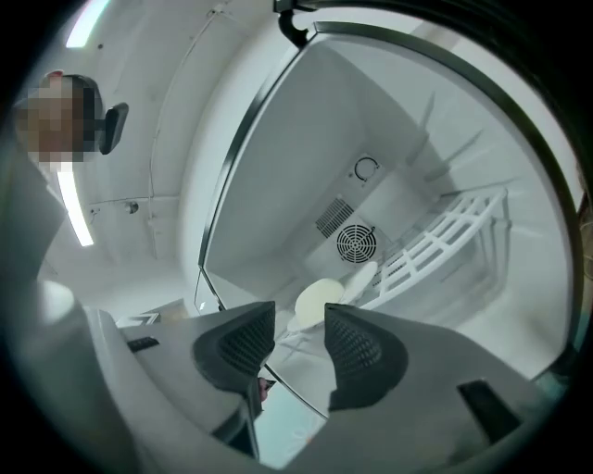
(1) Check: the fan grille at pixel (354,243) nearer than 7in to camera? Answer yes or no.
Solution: no
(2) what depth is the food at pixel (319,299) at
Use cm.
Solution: ~17.5cm
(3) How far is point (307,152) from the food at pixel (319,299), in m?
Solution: ~0.199m
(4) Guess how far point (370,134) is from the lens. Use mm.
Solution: ~193mm
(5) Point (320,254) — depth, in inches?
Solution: ~13.0in
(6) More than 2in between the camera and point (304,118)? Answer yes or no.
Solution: yes
